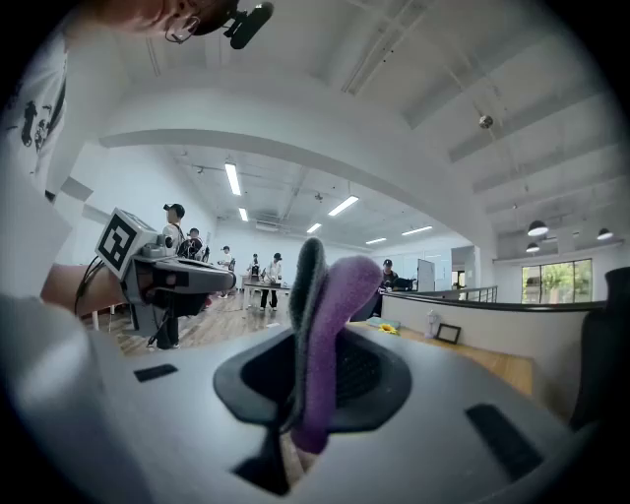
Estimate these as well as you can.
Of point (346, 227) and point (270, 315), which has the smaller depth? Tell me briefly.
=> Closer: point (270, 315)
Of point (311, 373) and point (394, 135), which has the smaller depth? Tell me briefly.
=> Closer: point (311, 373)
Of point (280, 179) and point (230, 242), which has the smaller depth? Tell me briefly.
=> Closer: point (280, 179)
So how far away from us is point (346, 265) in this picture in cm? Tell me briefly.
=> Somewhere near 9 centimetres.
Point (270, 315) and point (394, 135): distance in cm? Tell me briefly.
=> Best guess: 432 centimetres.
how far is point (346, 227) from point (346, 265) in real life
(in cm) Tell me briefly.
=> Estimated: 586 centimetres.
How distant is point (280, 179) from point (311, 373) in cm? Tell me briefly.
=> About 398 centimetres apart.
